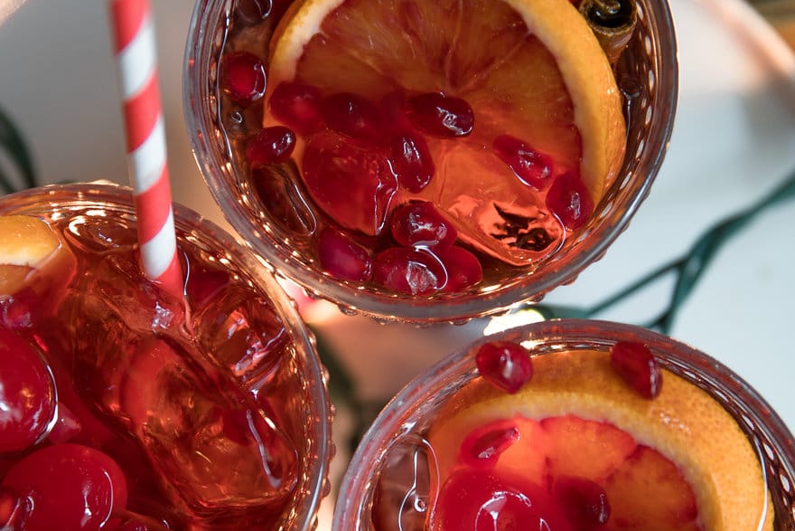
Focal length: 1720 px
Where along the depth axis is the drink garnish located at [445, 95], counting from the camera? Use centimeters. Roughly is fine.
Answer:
35
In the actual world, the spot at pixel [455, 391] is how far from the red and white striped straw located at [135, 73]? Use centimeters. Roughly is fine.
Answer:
10
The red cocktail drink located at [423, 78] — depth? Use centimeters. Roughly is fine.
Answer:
36
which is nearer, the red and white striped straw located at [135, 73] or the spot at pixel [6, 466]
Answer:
red and white striped straw located at [135, 73]
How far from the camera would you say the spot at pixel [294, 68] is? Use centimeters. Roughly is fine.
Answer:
35
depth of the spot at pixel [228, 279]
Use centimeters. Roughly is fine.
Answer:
35
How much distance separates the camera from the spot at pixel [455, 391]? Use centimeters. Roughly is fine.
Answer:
34
